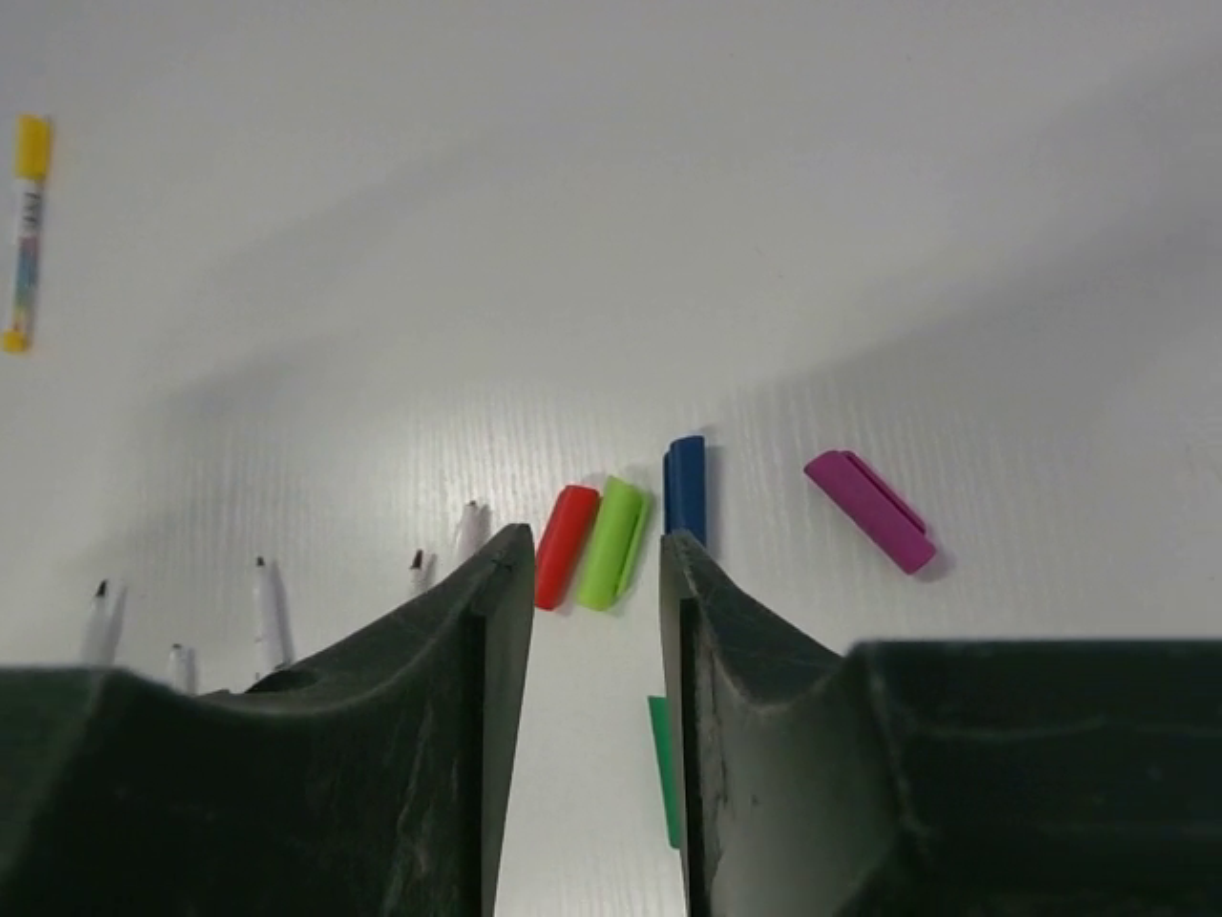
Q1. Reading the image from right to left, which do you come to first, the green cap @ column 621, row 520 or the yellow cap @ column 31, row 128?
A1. the green cap

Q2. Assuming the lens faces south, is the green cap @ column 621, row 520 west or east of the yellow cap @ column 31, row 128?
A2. west

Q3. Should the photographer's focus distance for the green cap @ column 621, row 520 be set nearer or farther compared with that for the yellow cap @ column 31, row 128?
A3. nearer

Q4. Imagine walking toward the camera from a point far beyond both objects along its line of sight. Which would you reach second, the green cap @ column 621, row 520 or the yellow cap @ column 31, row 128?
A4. the green cap

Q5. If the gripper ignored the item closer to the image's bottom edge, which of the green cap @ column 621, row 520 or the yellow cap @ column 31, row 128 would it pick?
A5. the yellow cap

